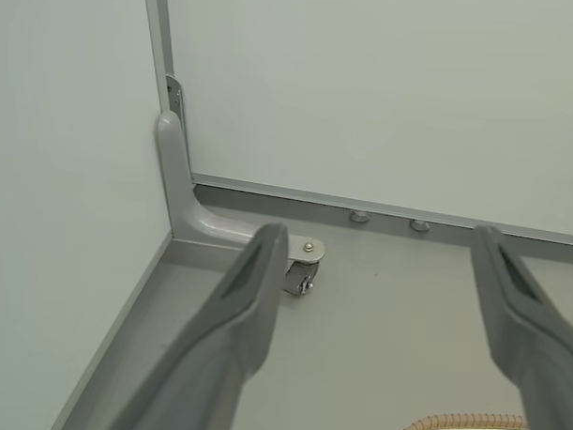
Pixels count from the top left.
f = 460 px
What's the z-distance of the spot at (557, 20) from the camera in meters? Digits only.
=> 0.51
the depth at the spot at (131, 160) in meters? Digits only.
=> 0.51
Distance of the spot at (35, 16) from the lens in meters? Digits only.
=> 0.34
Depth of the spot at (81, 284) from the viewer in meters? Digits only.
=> 0.46
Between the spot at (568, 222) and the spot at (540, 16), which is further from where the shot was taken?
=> spot at (568, 222)
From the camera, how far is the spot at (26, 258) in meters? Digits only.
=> 0.38
